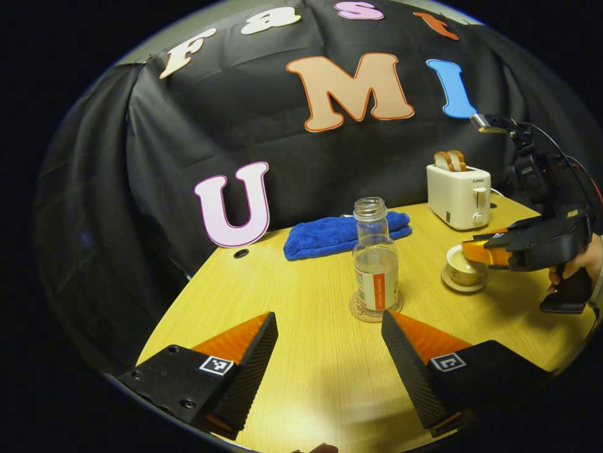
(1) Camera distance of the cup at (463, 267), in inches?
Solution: About 9.1 inches
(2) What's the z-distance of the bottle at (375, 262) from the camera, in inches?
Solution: About 8.6 inches
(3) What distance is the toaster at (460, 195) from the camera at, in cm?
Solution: About 35.8 centimetres
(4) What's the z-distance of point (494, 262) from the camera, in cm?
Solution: About 16.1 centimetres
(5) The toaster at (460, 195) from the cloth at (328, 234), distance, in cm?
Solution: About 35.3 centimetres
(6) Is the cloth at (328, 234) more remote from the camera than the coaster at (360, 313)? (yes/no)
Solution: Yes
